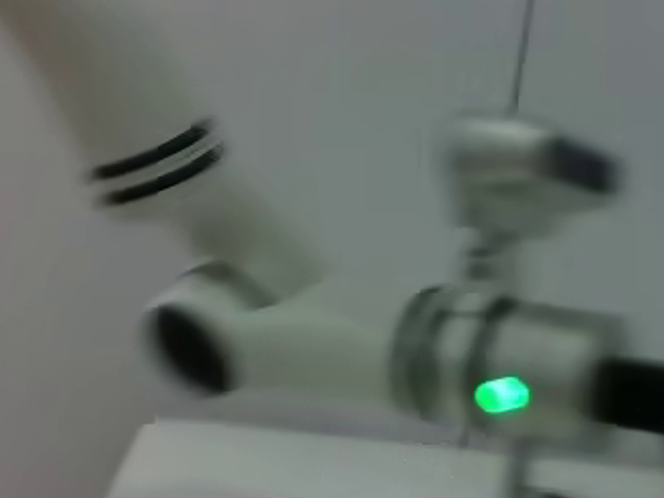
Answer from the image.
1. How far do you reckon the surface at (511,87) is from the surface at (261,439)? Give it in inches. Tell me briefly.
roughly 11.3 inches
2. How far apart are the surface at (27,367) and the surface at (400,445) in real space, point to point? Give it in inches. Tell me briefly.
Estimated: 10.2 inches.
3. How far is the surface at (308,29) to the surface at (607,234)? Give it in inches. Tell me briefly.
roughly 9.6 inches
4. How much distance separates the camera from the surface at (607,234)? Give it in inches. Tell me briefly.
I'd say 33.3 inches.
5. How far from the camera would you say the surface at (511,87) is? Give it in inches. Tell me briefly.
32.5 inches.
